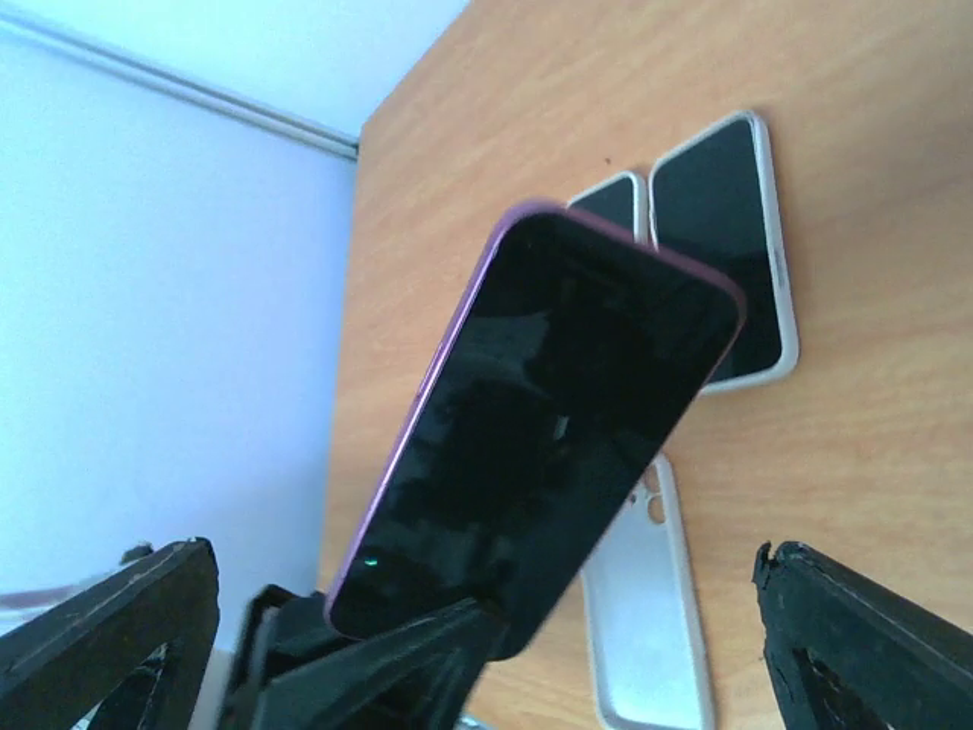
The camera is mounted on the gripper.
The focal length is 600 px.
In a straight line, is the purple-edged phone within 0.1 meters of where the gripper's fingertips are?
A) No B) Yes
B) Yes
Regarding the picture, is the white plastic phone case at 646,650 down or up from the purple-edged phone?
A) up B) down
B) down
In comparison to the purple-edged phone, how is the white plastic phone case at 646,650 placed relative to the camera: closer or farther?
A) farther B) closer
A) farther
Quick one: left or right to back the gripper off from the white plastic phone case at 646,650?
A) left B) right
A) left
